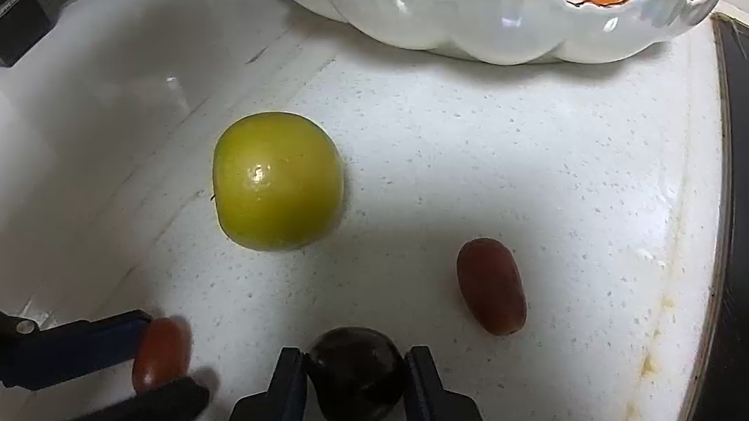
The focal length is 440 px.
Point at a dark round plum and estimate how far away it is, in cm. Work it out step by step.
Position in the image: (357, 369)
Endpoints: (315, 390), (403, 360)
Apparent size = √((403 - 315)² + (390 - 360)²) = 93 px
Actual size ≈ 2.5 cm
Depth = focal length × actual size / apparent size = 440 × 2.5 / 93 = 11.8 cm
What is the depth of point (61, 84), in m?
0.295
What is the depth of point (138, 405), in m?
0.107
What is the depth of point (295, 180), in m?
0.129
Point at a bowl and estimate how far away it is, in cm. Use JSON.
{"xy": [525, 13], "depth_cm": 12.9}
